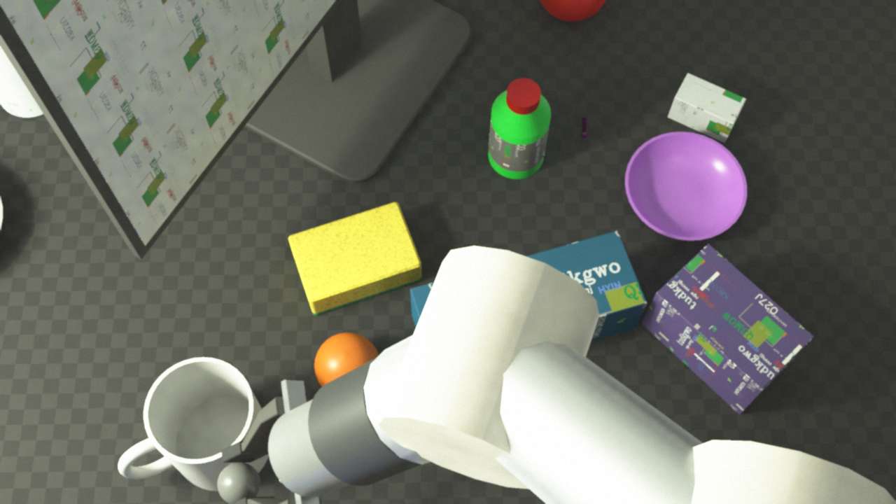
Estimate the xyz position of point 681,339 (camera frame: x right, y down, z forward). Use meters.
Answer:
(0.203, 0.076, 0.966)

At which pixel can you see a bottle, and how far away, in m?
[519, 129], 0.995 m

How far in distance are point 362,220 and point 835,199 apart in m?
0.452

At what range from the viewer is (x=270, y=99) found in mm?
1094

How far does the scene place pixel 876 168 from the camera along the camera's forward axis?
1.078 meters

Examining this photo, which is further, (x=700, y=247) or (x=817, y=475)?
(x=700, y=247)

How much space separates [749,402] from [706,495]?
46.9 cm

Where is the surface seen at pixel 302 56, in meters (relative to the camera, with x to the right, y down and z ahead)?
(-0.146, -0.196, 1.114)

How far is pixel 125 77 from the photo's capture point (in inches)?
29.26

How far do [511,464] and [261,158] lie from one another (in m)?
0.580

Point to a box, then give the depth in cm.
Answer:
(706, 108), 106.1 cm

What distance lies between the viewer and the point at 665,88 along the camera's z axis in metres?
1.113

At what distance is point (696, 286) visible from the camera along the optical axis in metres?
0.945

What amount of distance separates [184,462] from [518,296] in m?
0.377

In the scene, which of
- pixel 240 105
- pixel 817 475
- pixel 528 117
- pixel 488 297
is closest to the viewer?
pixel 817 475

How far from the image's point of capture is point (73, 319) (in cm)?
101.1

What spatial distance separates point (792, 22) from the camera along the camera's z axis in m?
1.146

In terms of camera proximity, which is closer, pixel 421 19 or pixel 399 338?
pixel 399 338

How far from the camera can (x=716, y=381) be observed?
969 millimetres
